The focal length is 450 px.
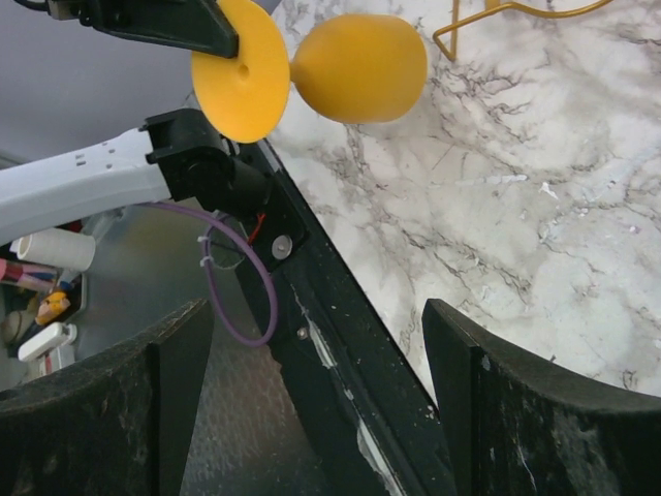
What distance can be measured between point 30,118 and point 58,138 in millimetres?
47

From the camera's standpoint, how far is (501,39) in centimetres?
40.1

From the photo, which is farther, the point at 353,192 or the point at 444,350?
the point at 353,192

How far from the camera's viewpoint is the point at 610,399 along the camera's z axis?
6.4 cm

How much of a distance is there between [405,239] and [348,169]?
0.11 m

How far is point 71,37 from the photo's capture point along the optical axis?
0.60m

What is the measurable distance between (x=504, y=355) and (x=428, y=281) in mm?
300

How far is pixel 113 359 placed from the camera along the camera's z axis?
0.307 feet

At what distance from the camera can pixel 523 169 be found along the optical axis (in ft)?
1.18

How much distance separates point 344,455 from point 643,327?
0.845 feet

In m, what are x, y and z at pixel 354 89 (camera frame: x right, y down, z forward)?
(0.016, -0.107, 0.302)

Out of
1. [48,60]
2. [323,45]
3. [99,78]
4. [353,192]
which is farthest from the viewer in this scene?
[99,78]

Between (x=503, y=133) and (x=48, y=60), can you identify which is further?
(x=48, y=60)

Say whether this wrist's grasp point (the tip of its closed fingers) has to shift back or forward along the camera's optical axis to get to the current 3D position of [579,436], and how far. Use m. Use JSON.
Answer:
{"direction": "back", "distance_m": 0.096}

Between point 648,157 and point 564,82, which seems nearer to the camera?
point 648,157

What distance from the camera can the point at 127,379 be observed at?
8.8 cm

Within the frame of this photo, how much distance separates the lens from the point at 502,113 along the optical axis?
1.257 feet

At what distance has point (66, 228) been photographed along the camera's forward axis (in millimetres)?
859

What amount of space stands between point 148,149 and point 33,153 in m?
0.38

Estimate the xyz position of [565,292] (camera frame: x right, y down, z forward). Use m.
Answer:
(0.169, 0.032, 0.319)

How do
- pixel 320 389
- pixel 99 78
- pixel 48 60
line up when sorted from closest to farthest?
1. pixel 320 389
2. pixel 48 60
3. pixel 99 78

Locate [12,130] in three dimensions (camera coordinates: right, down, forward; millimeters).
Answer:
(-459, -169, 647)

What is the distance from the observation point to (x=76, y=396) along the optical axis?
73mm

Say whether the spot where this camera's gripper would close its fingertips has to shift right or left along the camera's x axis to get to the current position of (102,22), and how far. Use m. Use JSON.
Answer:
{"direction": "left", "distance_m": 0.123}

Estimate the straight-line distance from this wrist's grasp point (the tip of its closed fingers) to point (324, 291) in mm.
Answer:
310

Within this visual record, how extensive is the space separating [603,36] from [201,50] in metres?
0.31

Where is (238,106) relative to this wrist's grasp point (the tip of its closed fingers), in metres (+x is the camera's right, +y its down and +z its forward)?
(-0.049, -0.100, 0.106)
